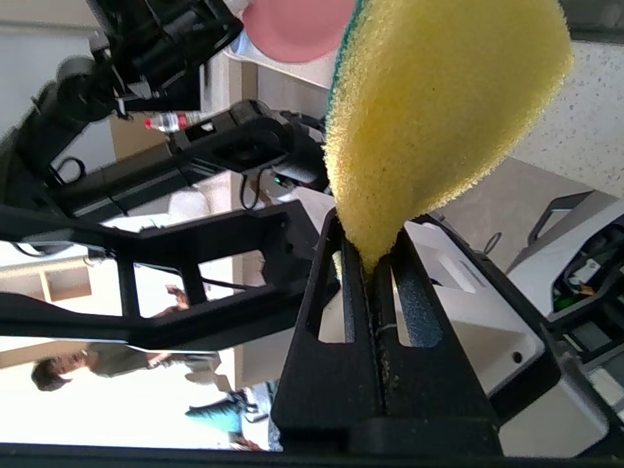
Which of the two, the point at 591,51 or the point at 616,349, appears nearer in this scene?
the point at 591,51

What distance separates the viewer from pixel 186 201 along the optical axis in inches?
68.13

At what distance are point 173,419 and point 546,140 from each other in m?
4.574

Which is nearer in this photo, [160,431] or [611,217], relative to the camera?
[611,217]

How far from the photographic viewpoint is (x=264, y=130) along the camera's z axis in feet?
1.881

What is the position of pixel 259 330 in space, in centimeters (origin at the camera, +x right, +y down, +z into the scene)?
(-3.4, 6.2, 26.8)

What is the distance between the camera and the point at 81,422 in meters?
3.750

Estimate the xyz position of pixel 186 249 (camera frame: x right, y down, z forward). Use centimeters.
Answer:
(-9.5, 1.2, 31.5)

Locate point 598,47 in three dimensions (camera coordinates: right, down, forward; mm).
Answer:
(210, -137, 297)

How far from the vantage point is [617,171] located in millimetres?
290

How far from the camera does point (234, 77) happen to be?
1.287 meters

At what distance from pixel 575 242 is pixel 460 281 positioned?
75.0cm

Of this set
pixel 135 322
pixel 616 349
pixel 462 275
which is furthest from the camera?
pixel 616 349

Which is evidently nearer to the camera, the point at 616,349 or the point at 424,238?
the point at 424,238

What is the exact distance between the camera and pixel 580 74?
0.307 m

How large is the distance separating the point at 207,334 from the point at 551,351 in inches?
13.16

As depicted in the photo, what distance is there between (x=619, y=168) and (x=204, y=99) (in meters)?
1.396

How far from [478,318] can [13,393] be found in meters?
4.195

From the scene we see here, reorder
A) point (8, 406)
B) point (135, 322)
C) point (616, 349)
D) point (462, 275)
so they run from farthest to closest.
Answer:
point (8, 406) → point (616, 349) → point (462, 275) → point (135, 322)

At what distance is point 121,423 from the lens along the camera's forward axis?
392.8 cm

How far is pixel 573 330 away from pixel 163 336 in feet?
3.168

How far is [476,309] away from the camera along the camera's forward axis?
375 millimetres

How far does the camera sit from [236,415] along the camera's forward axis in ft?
12.296
